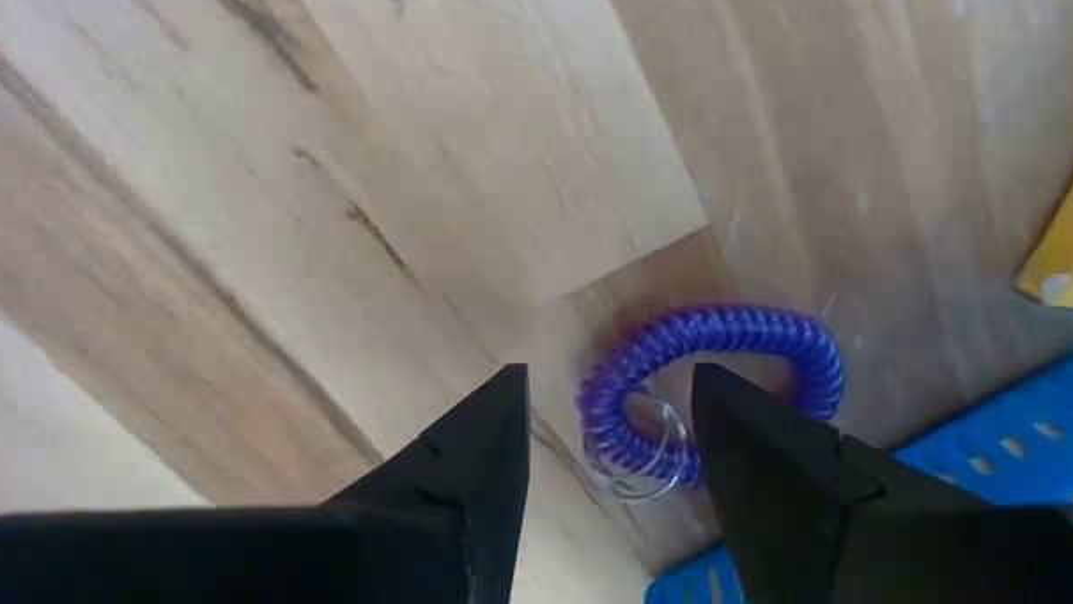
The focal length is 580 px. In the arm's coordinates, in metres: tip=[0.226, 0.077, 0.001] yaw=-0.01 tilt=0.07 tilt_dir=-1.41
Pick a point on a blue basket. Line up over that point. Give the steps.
Blue basket: at (1029, 450)
Where the gripper would land: (619, 357)
Gap right in the picture: about 0.082 m
Gap up in the picture: about -0.016 m
Picture right, in the arm's axes = (cos(yaw), sin(yaw)) = (cos(-0.01), sin(-0.01)) = (1.000, -0.010)
Picture up, in the arm's axes = (-sin(yaw), cos(yaw)) = (0.010, 1.000)
Move = gap right * picture right + gap up * picture up = 0.082 * (1.000, -0.010) + (-0.016) * (0.010, 1.000) = (0.082, -0.017) m
Goal = tip + move = (0.226, 0.077) + (0.082, -0.017) = (0.308, 0.060) m
Distance to move = sqrt(0.082^2 + (-0.017)^2) = 0.084 m
Lined up already (within 0.02 m)? 0.084 >= 0.02, so no
